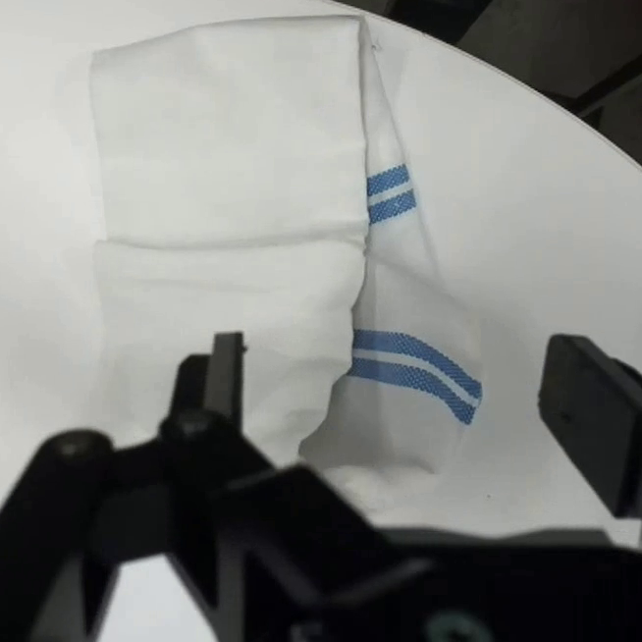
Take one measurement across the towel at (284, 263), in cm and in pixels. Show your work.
Actual size ≈ 18.5 cm
Edge pixels: (94, 264), (434, 263)
Size in the image = sqrt((434 - 94)^2 + (264 - 263)^2) = 340 px
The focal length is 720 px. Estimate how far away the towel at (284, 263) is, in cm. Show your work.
Depth = focal length * actual size / size in the image = 720 * 18.5 / 340 = 39.2 cm
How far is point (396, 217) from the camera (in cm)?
38.6
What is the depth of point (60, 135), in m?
0.399
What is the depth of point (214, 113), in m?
0.392
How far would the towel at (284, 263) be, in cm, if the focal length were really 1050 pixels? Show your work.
Depth = focal length * actual size / size in the image = 1050 * 18.5 / 340 = 57.1 cm
